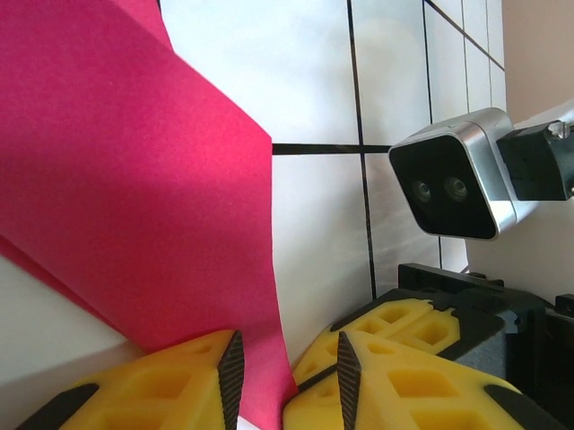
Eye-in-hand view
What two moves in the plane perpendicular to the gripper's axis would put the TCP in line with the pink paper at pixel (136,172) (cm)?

left by 3.4 centimetres; up by 4.6 centimetres

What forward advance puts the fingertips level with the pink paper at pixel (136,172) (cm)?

0.6 centimetres

